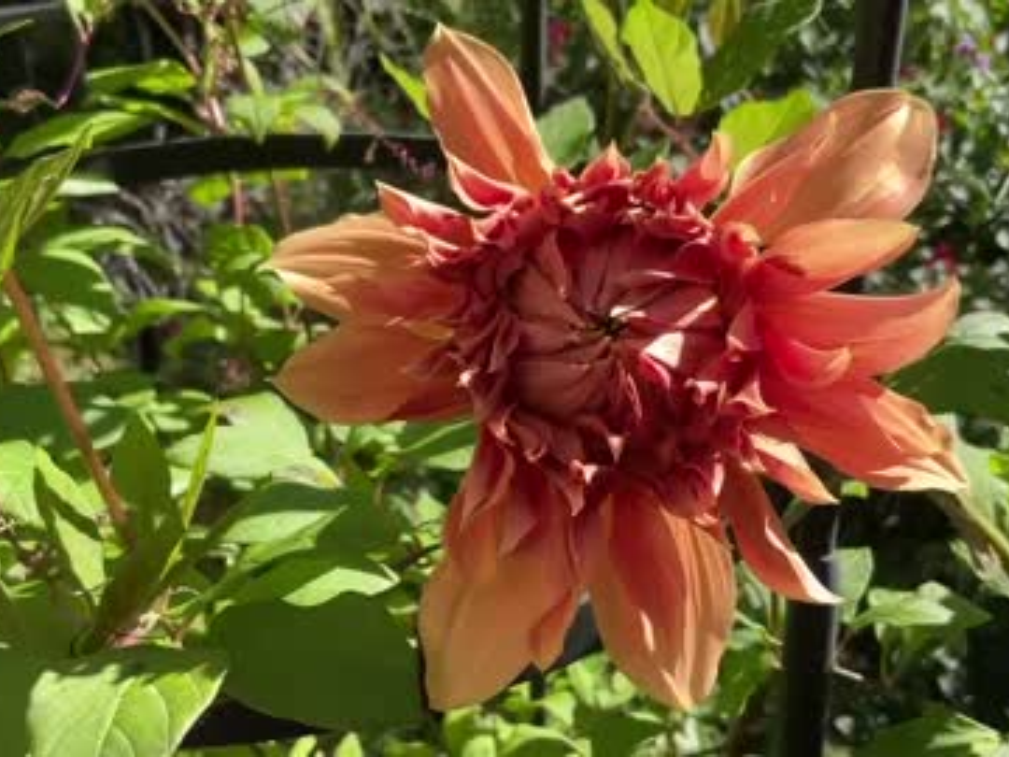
depth reading for the orange petal at [497, 601] - 525mm
farther from camera (the dahlia flower center at [601, 326] vs point [990, 365]) - point [990, 365]
the orange dahlia flower at [623, 365] z-depth - 514mm
distance from the green leaf at [149, 531] to point [550, 416] - 115mm
